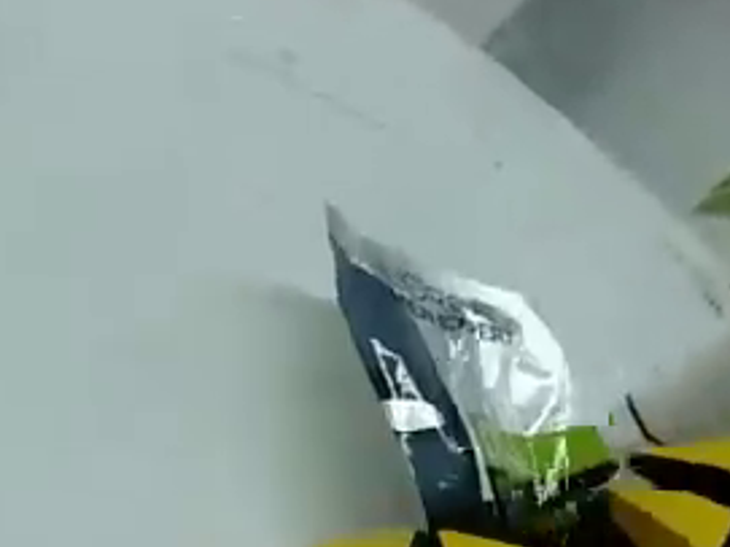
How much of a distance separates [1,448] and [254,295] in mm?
95

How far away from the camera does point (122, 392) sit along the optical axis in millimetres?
124

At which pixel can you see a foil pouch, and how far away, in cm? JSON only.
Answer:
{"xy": [456, 351], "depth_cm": 16.1}

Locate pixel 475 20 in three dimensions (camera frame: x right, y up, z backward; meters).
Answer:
(0.536, 1.273, -2.624)

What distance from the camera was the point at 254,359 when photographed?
0.158 metres

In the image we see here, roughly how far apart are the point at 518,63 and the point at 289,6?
3.152 meters

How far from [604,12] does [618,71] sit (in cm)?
45.8

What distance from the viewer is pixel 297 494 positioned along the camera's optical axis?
135mm

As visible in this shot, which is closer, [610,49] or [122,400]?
[122,400]

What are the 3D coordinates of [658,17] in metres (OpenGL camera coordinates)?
(1.552, 1.386, -2.545)

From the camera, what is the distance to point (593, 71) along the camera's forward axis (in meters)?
2.797

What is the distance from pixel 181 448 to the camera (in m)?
0.124

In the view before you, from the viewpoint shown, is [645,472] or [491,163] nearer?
[645,472]

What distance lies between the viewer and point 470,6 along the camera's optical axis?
256.0 centimetres

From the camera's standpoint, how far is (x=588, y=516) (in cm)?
15.4

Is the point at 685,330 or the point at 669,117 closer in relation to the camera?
the point at 685,330

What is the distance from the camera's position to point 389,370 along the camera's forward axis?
0.147 metres

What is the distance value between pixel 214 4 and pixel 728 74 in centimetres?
272.2
